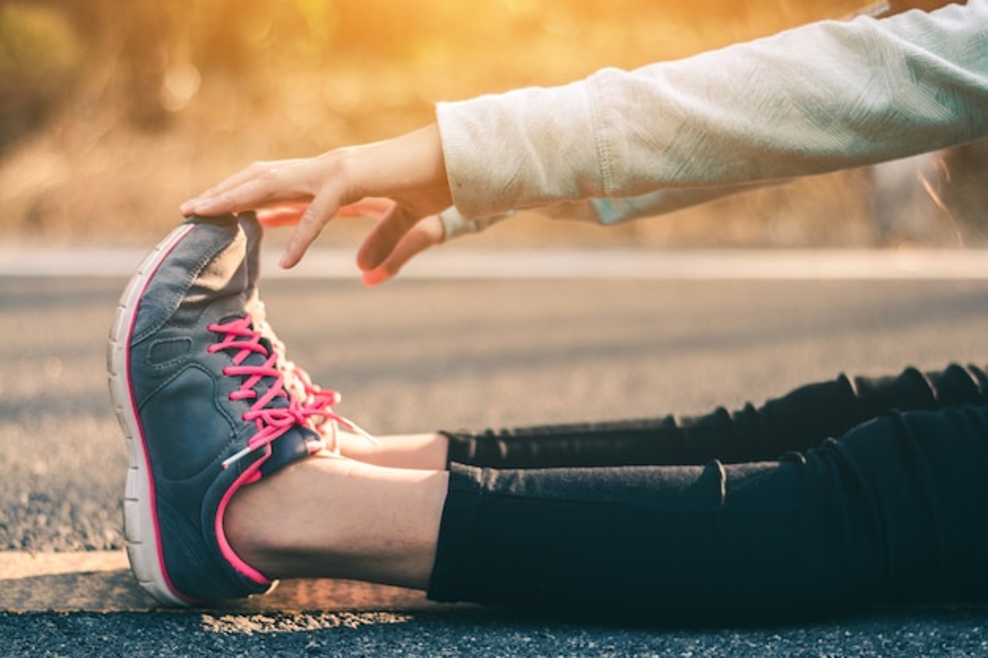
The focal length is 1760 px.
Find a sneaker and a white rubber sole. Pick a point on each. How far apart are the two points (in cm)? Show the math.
Sneaker: pixel (199, 412), depth ≈ 117.7 cm
White rubber sole: pixel (134, 436), depth ≈ 117.7 cm
Difference across the image ≈ 4.6 cm
Depth difference = 117.7 − 117.7 = 0.0 cm
Total distance = √(difference across the image² + depth difference²) = √(4.6² + 0.0²) = 4.6 cm
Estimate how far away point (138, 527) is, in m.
1.157
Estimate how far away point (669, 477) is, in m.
1.154
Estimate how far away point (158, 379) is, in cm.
117.9
